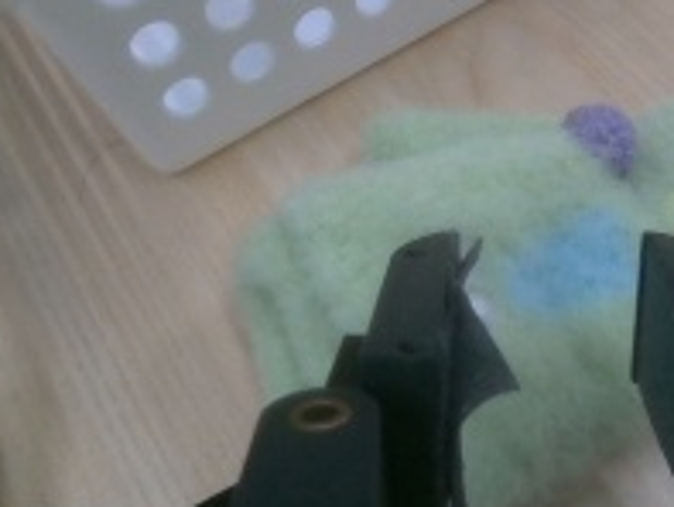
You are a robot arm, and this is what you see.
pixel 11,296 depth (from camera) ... 6.7 inches
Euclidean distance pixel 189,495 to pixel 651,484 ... 3.3 inches
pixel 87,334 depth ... 6.4 inches
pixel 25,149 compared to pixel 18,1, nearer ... pixel 18,1
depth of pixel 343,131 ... 6.9 inches
